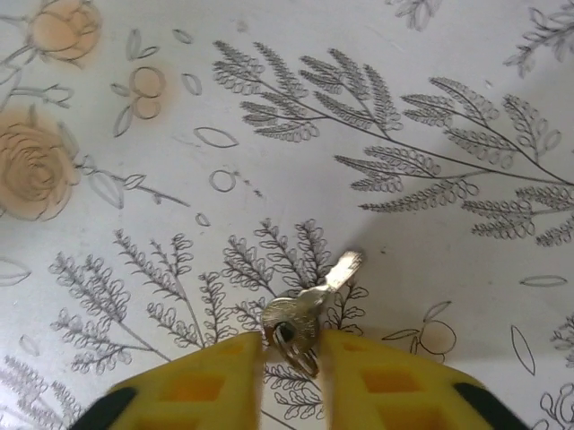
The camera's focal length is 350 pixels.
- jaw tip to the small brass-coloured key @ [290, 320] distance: 0.008 m
